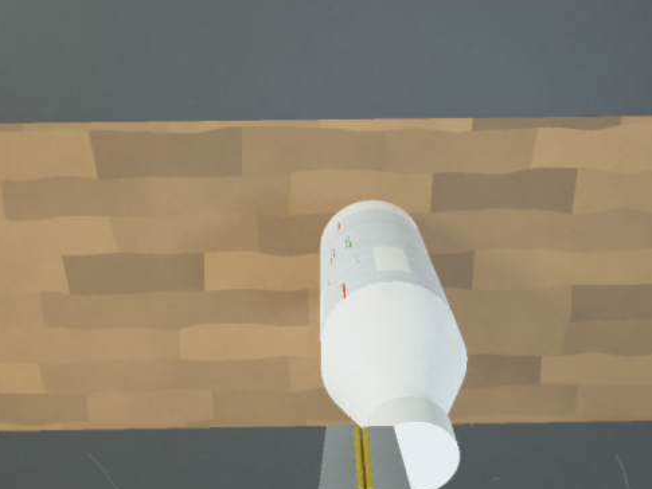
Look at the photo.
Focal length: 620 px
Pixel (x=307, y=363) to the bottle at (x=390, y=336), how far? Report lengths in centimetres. 17.2 centimetres
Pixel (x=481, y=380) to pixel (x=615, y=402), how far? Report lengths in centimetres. 9.1 centimetres
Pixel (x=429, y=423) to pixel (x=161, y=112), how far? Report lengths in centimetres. 22.0 centimetres
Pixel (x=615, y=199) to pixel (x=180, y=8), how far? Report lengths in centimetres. 25.3 centimetres
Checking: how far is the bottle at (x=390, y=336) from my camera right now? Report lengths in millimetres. 224 millimetres
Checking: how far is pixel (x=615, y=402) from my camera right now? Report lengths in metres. 0.402 metres
